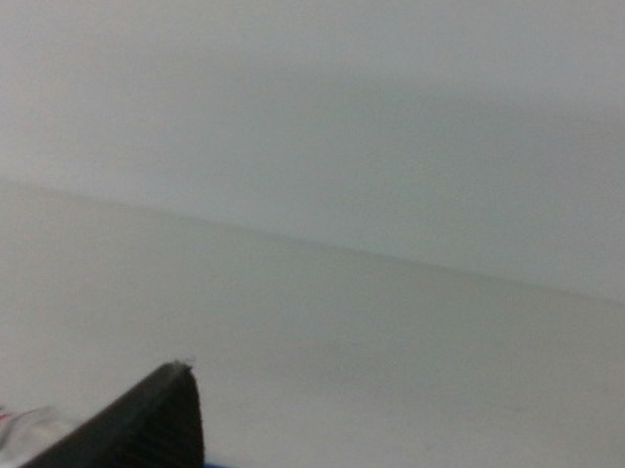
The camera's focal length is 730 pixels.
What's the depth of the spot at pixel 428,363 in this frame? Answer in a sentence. Seen from the camera, the spot at pixel 428,363 lies at a depth of 570mm.
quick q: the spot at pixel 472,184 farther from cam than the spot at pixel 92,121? no
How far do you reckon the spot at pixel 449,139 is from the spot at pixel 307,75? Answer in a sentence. The distance separating the spot at pixel 449,139 and the spot at pixel 307,75 is roughly 134mm.
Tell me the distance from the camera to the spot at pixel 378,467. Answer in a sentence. In camera coordinates, the spot at pixel 378,467 has a depth of 480mm.
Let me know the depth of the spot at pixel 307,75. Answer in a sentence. The z-distance from the camera to the spot at pixel 307,75 is 630mm.
